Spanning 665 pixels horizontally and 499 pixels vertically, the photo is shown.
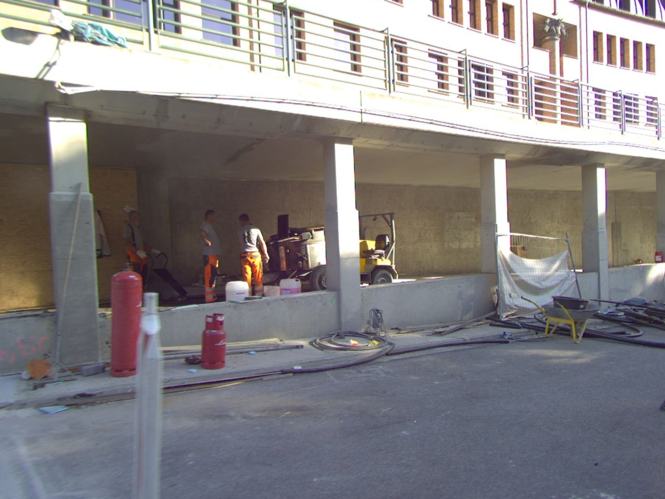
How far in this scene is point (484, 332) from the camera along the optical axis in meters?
7.53

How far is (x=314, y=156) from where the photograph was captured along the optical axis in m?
9.43

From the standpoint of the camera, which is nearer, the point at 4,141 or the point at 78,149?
the point at 78,149

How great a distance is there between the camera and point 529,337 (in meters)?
7.37

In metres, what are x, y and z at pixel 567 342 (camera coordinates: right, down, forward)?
(3.84, 1.47, 7.03)

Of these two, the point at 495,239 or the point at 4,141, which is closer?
the point at 4,141

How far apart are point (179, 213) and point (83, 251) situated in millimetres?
5369

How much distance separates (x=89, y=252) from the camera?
5.06m

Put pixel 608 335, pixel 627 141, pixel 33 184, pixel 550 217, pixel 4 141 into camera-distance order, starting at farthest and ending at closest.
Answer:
1. pixel 550 217
2. pixel 627 141
3. pixel 33 184
4. pixel 608 335
5. pixel 4 141

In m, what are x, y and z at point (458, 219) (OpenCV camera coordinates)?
(4.64, -1.09, 15.69)

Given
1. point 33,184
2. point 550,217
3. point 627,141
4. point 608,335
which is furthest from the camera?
point 550,217

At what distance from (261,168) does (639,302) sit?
10437 millimetres

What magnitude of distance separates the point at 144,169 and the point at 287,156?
3.44 metres

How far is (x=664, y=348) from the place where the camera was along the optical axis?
22.3 feet

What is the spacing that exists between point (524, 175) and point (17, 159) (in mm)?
14532

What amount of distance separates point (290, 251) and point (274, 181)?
12.0 ft

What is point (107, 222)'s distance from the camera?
28.5 feet

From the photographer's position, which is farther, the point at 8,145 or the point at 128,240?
the point at 128,240

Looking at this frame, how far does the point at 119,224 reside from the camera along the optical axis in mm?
8813

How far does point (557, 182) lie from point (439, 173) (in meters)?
7.49

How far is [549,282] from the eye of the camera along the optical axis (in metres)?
10.3

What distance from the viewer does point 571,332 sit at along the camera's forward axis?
7313mm

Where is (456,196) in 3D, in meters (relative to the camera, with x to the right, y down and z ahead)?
(4.51, -1.89, 15.57)
